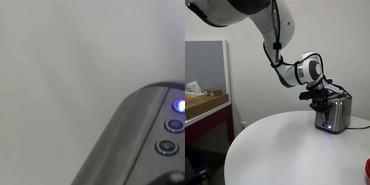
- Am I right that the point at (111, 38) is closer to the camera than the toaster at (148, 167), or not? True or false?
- false
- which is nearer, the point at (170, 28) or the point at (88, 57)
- the point at (170, 28)
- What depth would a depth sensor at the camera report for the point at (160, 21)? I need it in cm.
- 23.6 centimeters
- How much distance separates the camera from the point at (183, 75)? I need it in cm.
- 24.5 centimeters
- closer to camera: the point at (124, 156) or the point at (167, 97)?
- the point at (124, 156)
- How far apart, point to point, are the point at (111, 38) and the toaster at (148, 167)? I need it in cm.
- 11.4 centimeters
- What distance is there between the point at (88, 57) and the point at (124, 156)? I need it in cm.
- 11.1 centimeters
